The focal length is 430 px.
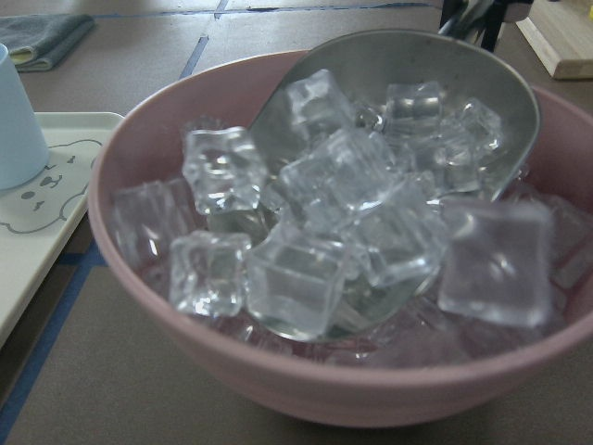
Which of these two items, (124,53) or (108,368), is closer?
(108,368)

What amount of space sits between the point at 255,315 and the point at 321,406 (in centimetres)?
4.0

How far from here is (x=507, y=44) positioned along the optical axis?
16.83 inches

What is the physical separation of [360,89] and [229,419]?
16.6cm

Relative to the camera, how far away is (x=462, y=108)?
0.637ft

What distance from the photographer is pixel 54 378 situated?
0.714 ft

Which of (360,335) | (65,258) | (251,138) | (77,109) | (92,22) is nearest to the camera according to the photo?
(360,335)

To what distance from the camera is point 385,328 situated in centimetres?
15.3

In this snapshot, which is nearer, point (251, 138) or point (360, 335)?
point (360, 335)

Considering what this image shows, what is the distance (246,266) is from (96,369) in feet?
0.385

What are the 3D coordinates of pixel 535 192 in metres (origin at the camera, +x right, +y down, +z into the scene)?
(0.109, -0.015, 0.198)

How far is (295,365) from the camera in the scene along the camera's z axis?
0.118 metres

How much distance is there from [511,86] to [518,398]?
13.8 centimetres

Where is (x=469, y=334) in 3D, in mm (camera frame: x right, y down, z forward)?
(60, 38, 151)

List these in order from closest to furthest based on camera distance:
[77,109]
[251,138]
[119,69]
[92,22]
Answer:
1. [251,138]
2. [77,109]
3. [119,69]
4. [92,22]

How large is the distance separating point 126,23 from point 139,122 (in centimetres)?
42.2

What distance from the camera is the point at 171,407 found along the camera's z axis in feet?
0.668

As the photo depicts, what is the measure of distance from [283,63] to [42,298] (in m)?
0.195

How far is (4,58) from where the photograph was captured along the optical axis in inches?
11.19

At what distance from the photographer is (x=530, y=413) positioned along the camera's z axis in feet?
0.624

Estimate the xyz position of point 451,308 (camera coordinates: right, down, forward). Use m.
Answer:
(0.057, 0.030, 0.158)

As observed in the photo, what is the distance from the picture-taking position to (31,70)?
18.29 inches

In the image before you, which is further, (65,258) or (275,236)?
(65,258)
